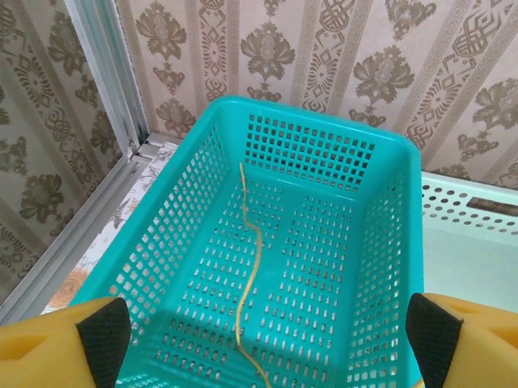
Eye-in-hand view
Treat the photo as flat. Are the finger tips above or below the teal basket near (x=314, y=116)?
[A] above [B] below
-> [B]
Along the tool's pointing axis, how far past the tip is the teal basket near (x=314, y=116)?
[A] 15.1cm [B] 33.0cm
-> [B]
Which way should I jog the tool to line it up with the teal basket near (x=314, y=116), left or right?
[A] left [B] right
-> [B]
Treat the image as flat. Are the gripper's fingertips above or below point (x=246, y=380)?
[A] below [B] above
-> [B]
